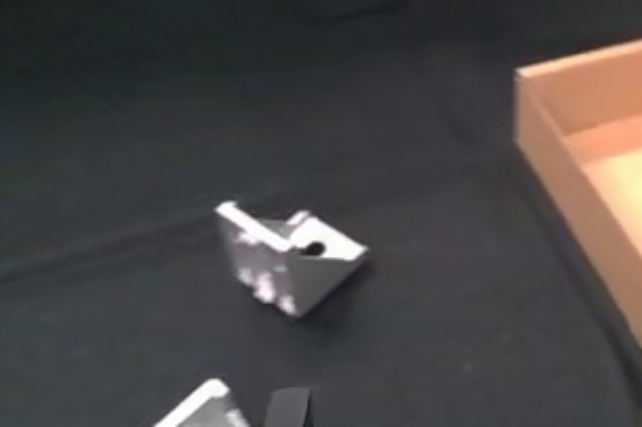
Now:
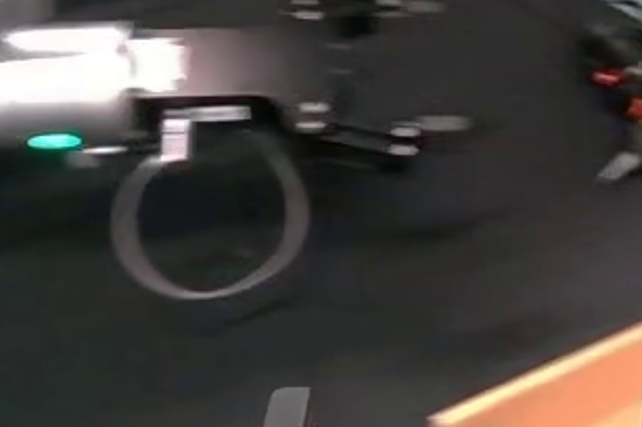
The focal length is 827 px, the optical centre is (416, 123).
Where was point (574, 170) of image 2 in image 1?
out of view
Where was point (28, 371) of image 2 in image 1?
[170, 37]
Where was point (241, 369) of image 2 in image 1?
[350, 49]
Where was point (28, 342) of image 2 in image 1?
[169, 18]
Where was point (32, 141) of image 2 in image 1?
out of view
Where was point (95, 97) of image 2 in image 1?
out of view
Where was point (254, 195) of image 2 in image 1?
out of view
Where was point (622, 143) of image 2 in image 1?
out of view
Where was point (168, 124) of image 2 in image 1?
out of view
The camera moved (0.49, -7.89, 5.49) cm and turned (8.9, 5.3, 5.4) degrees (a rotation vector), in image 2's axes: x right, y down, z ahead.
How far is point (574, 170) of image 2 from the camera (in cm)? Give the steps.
Match in image 1: out of view, so can't triangulate
Depth ~ 49.4 cm
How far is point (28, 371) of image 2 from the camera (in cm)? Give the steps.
Match in image 1: (170, 37)
Lens distortion: small
Corrected for the turn = (170, 37) rotated by (-8.9, -5.3, -5.4) degrees = (83, 193)
Parallax in y = 193 - 371 = -178 px
Pixels from centre = 193 - 123 = 70 px
Depth = (focal length * move down - pixels from centre * move ahead) / parallax = (827 * (-7.89) - 70 * 5.49) / (-178) = (-6525.03 - 384.3) / (-178) = -6909.33 / (-178) = 38.8 cm
